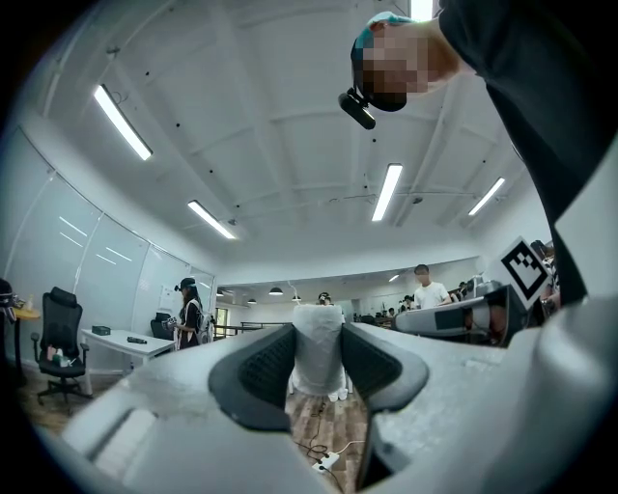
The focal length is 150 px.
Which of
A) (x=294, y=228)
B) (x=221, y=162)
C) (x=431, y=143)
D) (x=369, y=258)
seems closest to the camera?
(x=431, y=143)

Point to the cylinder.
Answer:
(316,350)

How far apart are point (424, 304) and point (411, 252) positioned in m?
1.710

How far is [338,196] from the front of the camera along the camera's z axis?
316.9 centimetres

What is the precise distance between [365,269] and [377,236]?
3.267ft

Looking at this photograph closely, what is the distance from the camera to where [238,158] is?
2160 millimetres

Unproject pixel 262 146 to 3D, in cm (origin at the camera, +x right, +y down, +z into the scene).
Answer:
(-83.0, -170.1, 199.0)

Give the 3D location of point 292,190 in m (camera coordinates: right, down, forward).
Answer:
(-0.450, -1.274, 2.914)

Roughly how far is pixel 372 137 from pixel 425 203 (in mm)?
2297

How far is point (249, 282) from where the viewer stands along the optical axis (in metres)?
3.581

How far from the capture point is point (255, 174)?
8.251ft

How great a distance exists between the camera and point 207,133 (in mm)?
1631

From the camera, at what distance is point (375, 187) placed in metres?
2.924

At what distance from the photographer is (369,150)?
2161 mm

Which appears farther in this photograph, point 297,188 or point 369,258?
point 369,258

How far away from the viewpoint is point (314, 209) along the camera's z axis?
139.56 inches

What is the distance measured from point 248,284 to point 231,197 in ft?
7.215

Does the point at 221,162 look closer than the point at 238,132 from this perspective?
No
